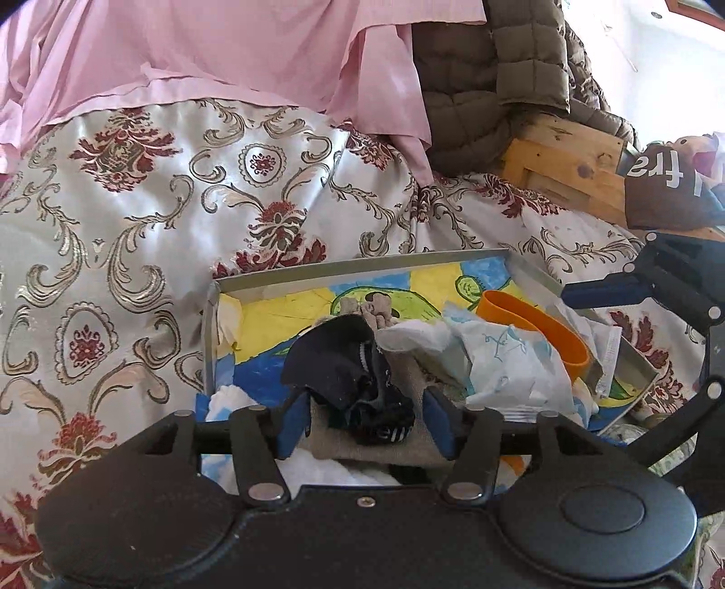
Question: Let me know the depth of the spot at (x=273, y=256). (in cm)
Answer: 32.5 centimetres.

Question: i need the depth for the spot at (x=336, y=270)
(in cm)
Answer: 32.9 centimetres.

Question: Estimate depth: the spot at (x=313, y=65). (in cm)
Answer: 62.5 centimetres.

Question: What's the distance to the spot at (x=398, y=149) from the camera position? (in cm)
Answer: 53.8 centimetres.

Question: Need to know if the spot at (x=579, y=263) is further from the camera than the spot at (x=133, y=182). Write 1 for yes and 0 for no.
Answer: 1

